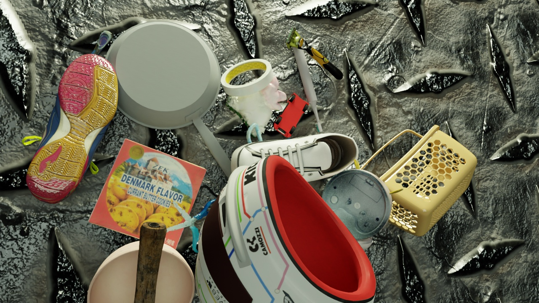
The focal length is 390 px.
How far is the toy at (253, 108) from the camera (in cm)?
71.1
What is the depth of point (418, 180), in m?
0.684
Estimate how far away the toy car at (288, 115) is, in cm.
73.3
